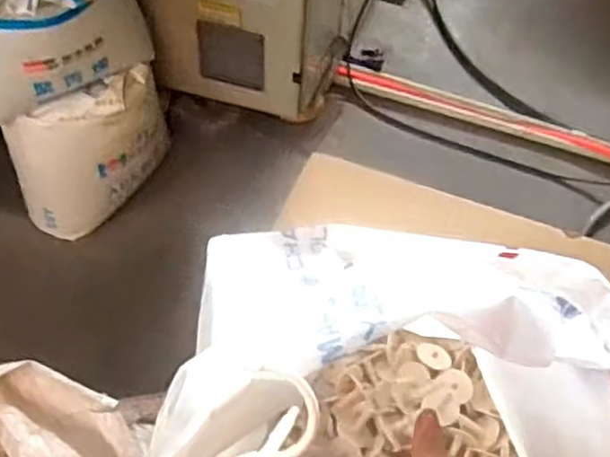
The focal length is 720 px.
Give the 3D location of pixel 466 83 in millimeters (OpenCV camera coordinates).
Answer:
(470, -414, 2165)

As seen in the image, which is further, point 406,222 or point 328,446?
point 406,222

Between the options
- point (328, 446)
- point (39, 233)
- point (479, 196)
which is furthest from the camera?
point (479, 196)

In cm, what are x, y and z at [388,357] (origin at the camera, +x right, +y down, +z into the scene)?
(8.5, 13.3, 72.7)

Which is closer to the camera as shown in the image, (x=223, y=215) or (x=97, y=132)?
(x=97, y=132)

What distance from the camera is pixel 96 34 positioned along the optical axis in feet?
4.314

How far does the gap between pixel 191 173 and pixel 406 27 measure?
0.762m

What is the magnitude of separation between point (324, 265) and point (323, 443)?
7.35 inches

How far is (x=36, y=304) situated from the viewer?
1806mm

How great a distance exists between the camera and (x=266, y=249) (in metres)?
0.760

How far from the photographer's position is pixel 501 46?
8.542 ft

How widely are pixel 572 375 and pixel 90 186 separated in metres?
1.253

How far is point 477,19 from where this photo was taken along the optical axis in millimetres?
2487

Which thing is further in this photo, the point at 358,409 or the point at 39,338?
the point at 39,338

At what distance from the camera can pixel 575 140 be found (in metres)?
2.095

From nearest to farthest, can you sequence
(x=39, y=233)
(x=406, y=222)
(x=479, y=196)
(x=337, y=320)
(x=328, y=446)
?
(x=337, y=320) < (x=328, y=446) < (x=406, y=222) < (x=39, y=233) < (x=479, y=196)

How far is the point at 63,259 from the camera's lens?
1818mm

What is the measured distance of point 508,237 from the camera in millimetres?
1041

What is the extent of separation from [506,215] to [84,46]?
0.794 m

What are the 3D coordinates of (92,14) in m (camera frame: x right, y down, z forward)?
(-0.368, -0.364, 1.277)

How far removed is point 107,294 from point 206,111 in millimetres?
542

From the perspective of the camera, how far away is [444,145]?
7.034 ft

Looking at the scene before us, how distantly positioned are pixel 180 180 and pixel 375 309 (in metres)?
1.468
